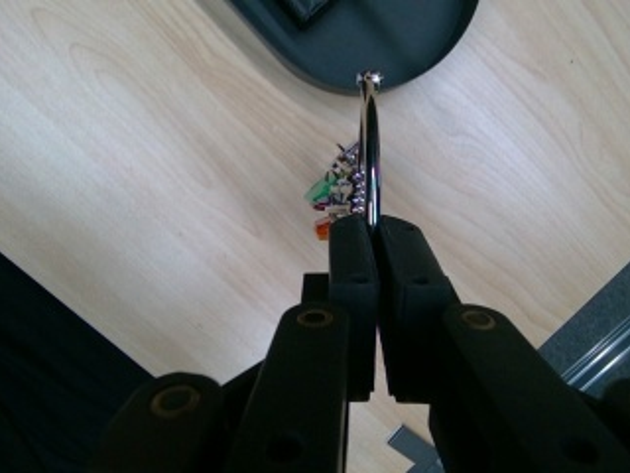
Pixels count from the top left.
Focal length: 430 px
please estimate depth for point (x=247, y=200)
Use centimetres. 31 cm
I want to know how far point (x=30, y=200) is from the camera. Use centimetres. 30 cm
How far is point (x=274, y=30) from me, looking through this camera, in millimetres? 289 mm
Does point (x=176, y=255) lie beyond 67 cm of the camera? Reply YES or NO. NO
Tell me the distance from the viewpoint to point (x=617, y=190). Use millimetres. 326 mm
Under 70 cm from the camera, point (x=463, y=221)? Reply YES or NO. YES
